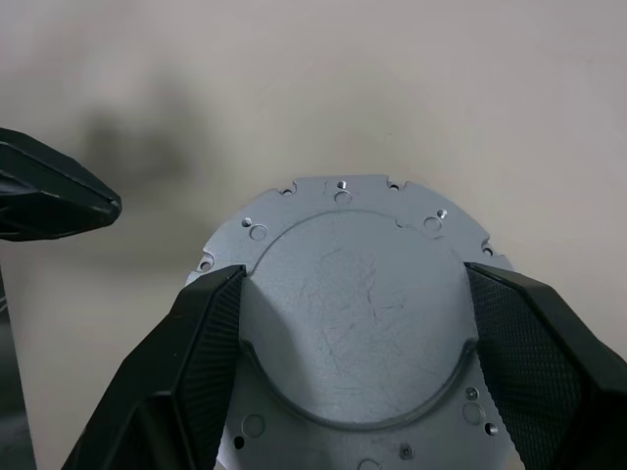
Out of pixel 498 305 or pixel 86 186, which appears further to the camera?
pixel 86 186

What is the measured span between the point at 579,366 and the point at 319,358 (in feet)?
0.159

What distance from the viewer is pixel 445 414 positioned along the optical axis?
0.267ft

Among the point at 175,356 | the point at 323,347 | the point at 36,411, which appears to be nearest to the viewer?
the point at 175,356

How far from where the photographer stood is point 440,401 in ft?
0.269

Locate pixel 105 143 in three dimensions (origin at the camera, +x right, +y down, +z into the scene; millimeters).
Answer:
(-92, -41, 173)

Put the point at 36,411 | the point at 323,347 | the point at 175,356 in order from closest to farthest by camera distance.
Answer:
the point at 175,356
the point at 323,347
the point at 36,411

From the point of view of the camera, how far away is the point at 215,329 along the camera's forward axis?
0.242ft

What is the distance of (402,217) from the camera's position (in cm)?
10.3

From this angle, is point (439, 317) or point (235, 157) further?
point (235, 157)

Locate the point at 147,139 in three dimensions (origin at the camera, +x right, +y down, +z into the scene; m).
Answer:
(-0.073, -0.043, 0.174)

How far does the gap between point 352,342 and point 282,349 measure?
0.016 m

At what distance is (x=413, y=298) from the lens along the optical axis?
0.092 meters

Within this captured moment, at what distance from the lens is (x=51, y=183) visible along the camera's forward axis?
0.105 m

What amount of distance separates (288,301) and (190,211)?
0.269ft

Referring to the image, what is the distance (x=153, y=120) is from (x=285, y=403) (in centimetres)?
14.7

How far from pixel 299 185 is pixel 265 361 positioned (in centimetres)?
4.9

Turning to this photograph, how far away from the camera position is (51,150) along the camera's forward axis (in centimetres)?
11.4

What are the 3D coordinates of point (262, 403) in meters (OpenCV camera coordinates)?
(-0.010, 0.037, 0.084)

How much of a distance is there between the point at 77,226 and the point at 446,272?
0.100 metres

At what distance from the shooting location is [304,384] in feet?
0.276

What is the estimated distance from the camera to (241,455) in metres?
0.079

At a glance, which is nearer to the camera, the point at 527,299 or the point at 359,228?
the point at 527,299
